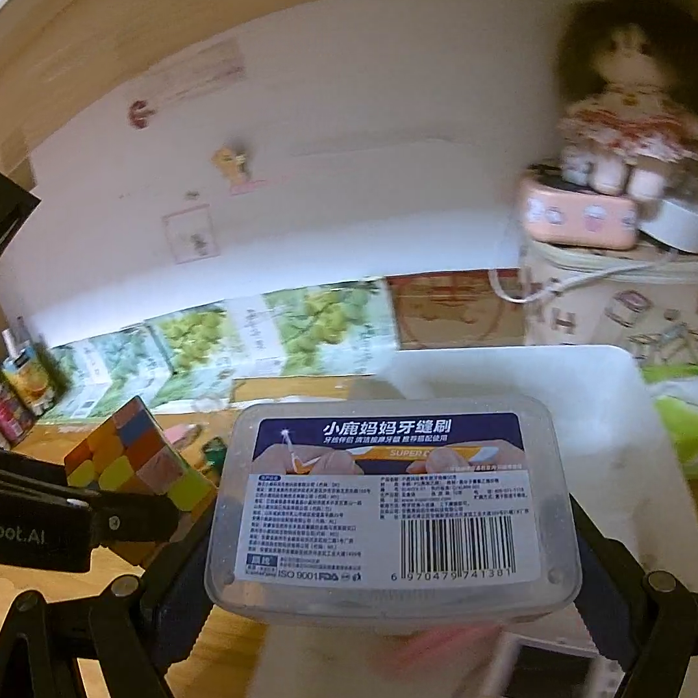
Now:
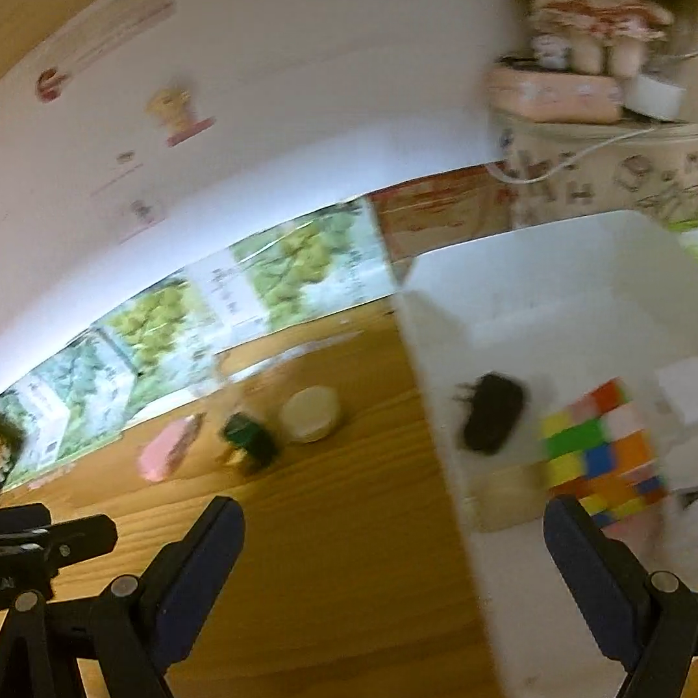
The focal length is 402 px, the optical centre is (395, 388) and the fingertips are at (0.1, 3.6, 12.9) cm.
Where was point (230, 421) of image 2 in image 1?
[212, 441]
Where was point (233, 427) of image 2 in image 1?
[211, 447]
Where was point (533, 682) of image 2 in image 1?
out of view
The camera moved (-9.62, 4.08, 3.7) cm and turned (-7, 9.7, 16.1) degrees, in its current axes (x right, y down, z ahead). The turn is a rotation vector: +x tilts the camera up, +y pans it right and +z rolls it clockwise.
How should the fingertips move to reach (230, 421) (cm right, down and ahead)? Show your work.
Match in image 1: (212, 441)
Lens distortion: too large to triangulate
Depth ≈ 31.1 cm
Right of the camera ≈ -13.5 cm
Down from the camera ≈ 2.7 cm
Offset = (right, down, depth) − fingertips = (-13.5, 2.7, 31.1) − (0.1, 3.6, 12.9) = (-13.6, -0.9, 18.2) cm
Would closing now pinch that exact spot? no
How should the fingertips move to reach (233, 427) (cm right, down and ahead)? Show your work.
Match in image 1: (211, 447)
Lens distortion: too large to triangulate
Depth ≈ 30.5 cm
Right of the camera ≈ -13.0 cm
Down from the camera ≈ 3.2 cm
Offset = (right, down, depth) − fingertips = (-13.0, 3.2, 30.5) − (0.1, 3.6, 12.9) = (-13.1, -0.4, 17.6) cm
Would closing now pinch that exact spot? no
